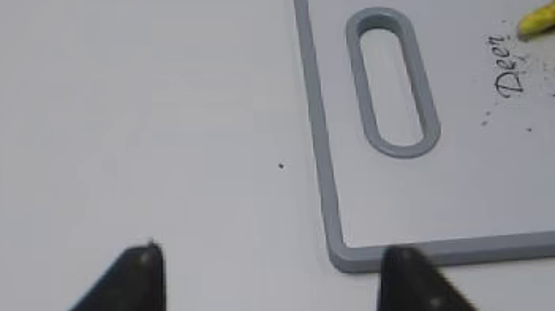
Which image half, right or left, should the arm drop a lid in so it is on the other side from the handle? left
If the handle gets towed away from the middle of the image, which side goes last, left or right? left
